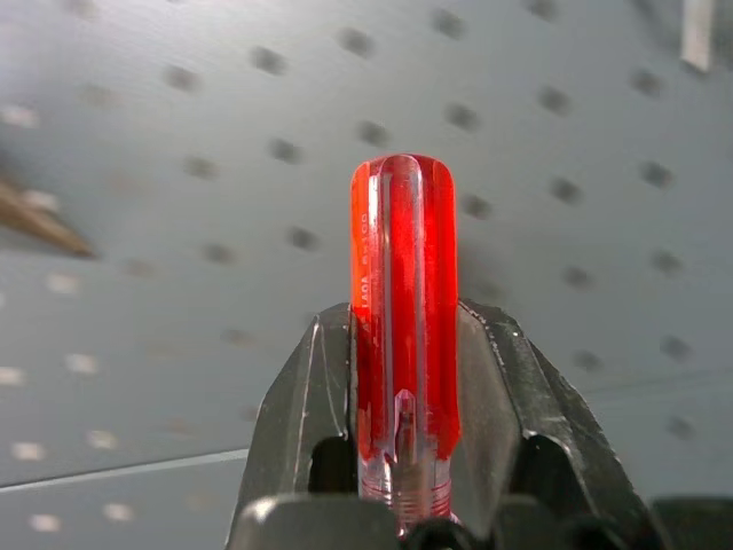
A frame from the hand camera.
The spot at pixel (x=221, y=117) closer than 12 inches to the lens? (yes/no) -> Yes
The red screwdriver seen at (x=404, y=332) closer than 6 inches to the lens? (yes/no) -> Yes
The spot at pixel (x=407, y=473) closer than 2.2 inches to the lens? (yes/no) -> No
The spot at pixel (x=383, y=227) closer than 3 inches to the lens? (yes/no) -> No
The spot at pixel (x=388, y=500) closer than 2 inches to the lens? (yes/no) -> No
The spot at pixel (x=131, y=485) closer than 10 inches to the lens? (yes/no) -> Yes
